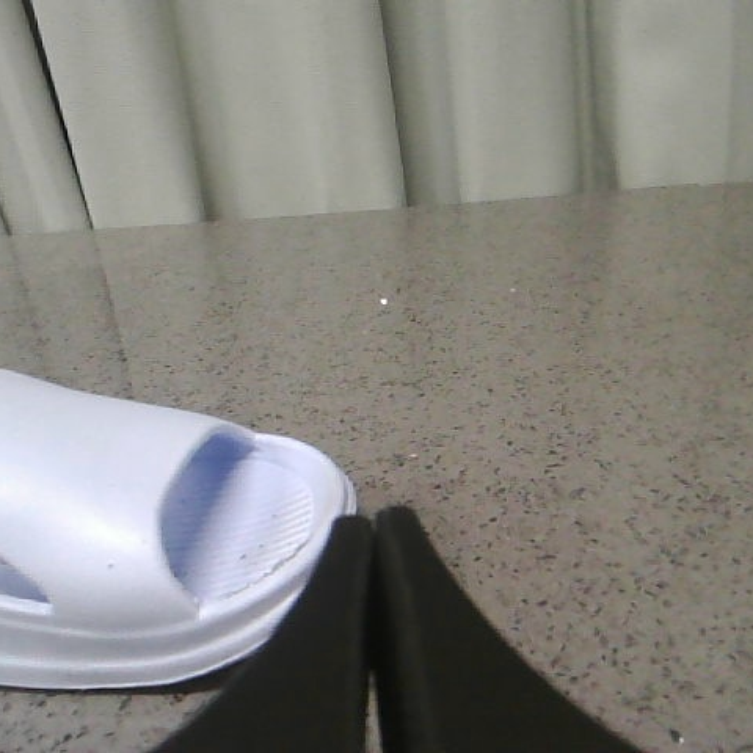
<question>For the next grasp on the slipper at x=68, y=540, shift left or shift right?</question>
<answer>Easy: left.</answer>
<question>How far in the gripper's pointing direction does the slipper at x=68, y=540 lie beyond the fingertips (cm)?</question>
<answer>About 6.9 centimeters, forward only.</answer>
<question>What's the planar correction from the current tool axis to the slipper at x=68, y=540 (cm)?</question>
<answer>Shift 7.7 centimeters left and 4.0 centimeters down.</answer>
